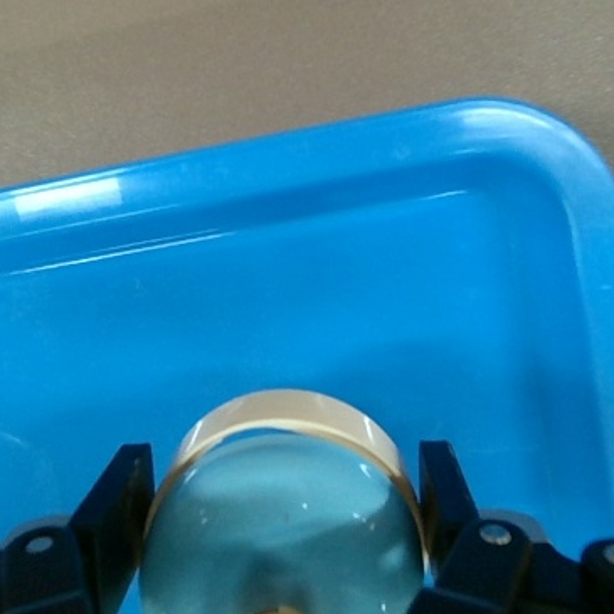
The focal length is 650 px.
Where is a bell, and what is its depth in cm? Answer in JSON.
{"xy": [286, 515], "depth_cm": 12.0}
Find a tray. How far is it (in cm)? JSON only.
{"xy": [290, 187], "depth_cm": 16.6}
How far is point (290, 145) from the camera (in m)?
0.164
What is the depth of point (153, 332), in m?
0.203
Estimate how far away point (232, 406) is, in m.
0.147
